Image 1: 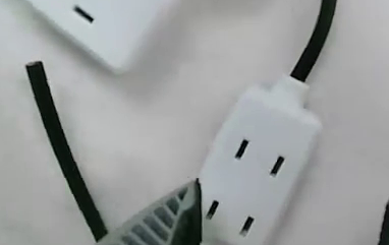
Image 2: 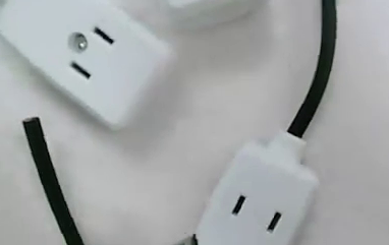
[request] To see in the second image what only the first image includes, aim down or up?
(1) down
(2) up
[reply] 1
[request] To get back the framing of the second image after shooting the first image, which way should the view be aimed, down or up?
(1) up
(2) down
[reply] 1
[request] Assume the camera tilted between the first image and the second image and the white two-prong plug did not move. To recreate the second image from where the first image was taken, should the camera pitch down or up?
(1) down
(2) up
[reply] 2
